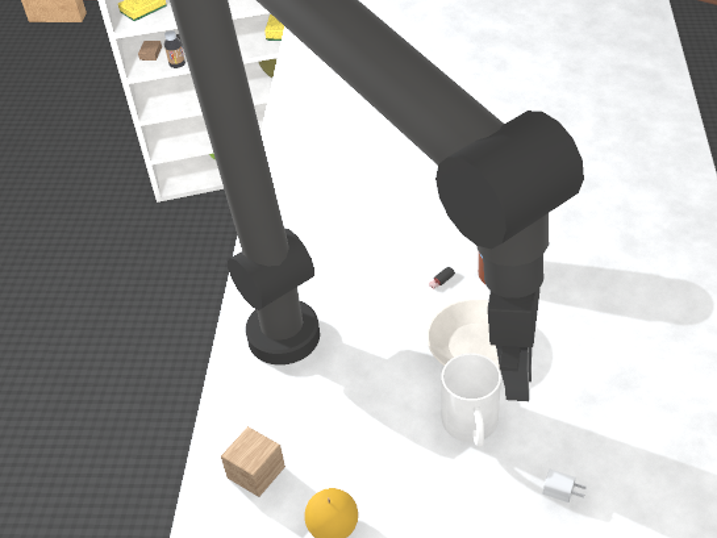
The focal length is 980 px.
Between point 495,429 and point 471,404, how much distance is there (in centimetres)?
9.8

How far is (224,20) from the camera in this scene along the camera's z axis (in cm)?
115.1

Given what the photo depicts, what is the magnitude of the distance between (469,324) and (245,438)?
39.9 centimetres

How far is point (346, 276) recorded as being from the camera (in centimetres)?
161.2

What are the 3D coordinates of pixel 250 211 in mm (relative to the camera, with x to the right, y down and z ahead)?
(-142, -76, 1311)

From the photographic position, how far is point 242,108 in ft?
4.008

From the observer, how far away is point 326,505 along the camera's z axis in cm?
124.6

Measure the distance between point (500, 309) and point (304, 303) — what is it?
27.39 inches

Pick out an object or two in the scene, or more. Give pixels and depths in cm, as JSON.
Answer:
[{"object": "cube", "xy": [253, 461], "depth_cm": 131.0}, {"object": "mug", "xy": [470, 384], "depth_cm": 140.5}, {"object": "charger", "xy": [561, 486], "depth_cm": 127.8}]

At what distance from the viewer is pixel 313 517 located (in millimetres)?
1246

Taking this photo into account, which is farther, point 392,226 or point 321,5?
point 392,226

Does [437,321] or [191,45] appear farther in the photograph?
[437,321]

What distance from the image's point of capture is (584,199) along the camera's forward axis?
5.596ft

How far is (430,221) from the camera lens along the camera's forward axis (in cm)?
169.1

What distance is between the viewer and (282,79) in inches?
79.12

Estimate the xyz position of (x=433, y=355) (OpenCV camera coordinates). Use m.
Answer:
(0.112, 0.130, 1.454)

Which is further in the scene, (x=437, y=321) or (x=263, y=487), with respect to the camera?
(x=437, y=321)

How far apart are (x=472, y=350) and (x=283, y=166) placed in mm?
556
